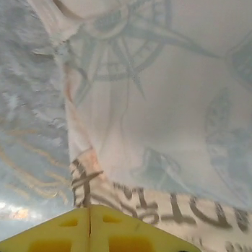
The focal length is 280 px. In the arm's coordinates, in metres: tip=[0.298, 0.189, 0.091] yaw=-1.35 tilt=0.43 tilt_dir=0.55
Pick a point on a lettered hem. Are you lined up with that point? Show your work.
Lettered hem: at (157, 208)
Where the gripper would land: (107, 169)
Error right in the picture ≈ 0.030 m
Error up in the picture ≈ -0.023 m
Picture right, in the arm's axes = (cos(yaw), sin(yaw)) = (cos(-1.35), sin(-1.35)) = (0.219, -0.976)
Picture up, in the arm's axes = (-sin(yaw), cos(yaw)) = (0.976, 0.219)
Move = error right · picture right + error up · picture up = 0.030 · (0.219, -0.976) + (-0.023) · (0.976, 0.219) = (-0.016, -0.034) m
Target = tip + move = (0.298, 0.189) + (-0.016, -0.034) = (0.282, 0.155) m
Distance to move = √((-0.016)² + (-0.034)²) = 0.038 m
Lined up (within 0.02 m)? 0.038 ≥ 0.02, so no
